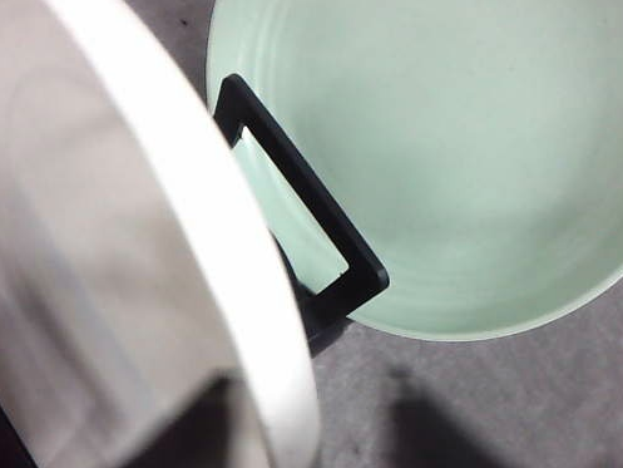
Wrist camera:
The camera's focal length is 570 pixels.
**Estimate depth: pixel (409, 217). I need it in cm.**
About 25.5 cm.

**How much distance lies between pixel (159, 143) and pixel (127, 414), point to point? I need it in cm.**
About 12.7 cm.

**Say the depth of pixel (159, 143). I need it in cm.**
About 7.7 cm.

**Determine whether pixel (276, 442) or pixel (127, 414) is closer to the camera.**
Pixel (276, 442).

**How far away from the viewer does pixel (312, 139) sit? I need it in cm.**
About 27.2 cm.

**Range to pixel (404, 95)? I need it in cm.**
About 24.8 cm.

